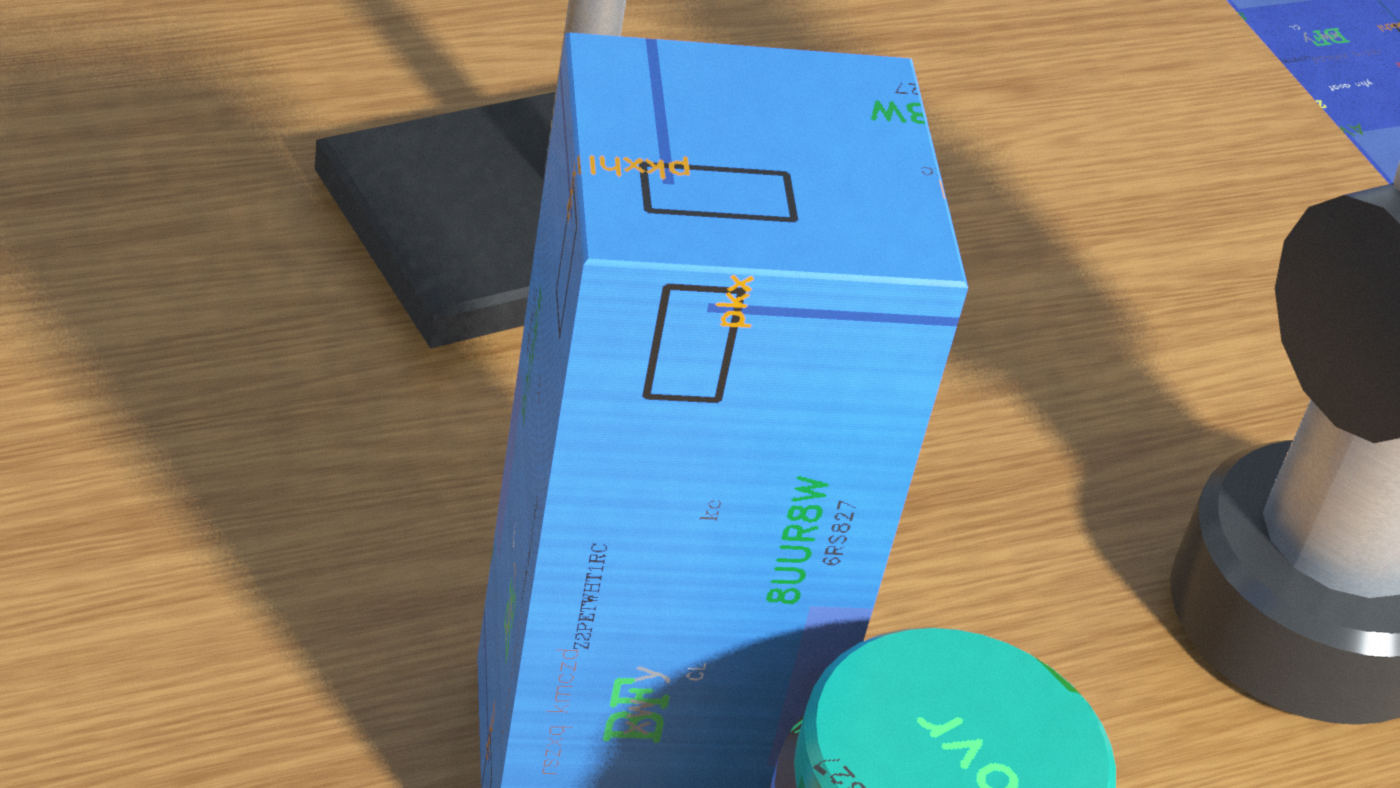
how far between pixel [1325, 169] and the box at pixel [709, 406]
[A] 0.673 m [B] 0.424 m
B
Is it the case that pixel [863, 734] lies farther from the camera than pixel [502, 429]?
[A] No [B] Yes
A
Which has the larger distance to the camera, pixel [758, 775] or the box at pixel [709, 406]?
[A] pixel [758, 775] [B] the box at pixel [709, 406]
A
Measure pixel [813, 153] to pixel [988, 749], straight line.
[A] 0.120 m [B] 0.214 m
A
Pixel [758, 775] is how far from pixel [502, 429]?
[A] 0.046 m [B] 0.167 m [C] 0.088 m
B
